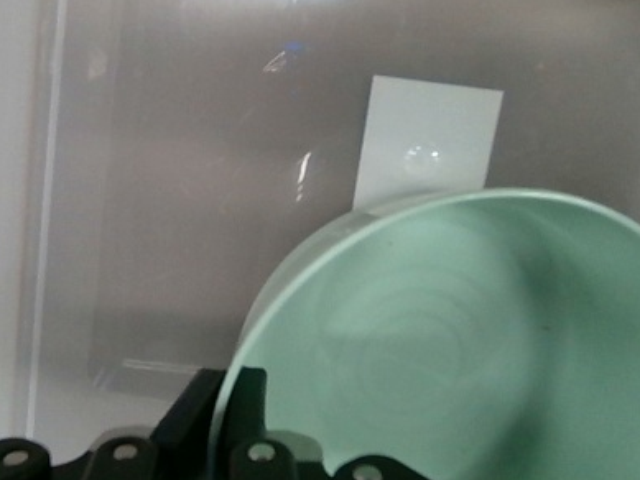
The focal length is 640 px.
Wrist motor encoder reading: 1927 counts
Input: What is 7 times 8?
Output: 56
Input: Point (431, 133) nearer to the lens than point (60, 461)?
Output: Yes.
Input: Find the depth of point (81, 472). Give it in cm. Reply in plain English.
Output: From the viewpoint of this photo, point (81, 472) is 11.1 cm away.
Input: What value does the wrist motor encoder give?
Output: The wrist motor encoder reads 1927 counts.
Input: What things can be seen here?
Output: Green bowl-like container, white paper-like piece, black gripper fingers
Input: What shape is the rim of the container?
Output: Round
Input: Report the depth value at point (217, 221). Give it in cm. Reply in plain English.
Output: The estimated depth of point (217, 221) from the camera is 18.4 cm.
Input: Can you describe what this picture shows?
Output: A black gripper is at the rim of a round, pale green container, with a white piece resembling paper behind it on a greyish surface.
